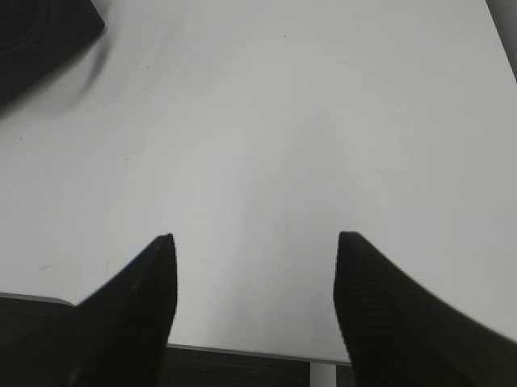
### How far should you strafe to line up with the lunch bag near (40,33) (cm)? Tell me briefly.
Probably 19.4 cm to the left.

### What's the approach distance from the fingertips to the lunch bag near (40,33) (cm)? Tell me briefly.
Approximately 29.9 cm.

### Given the wrist camera frame, should the end effector be moved up or down to point directly at the lunch bag near (40,33)? Answer in a sentence.
It has to go up to point at the lunch bag near (40,33).

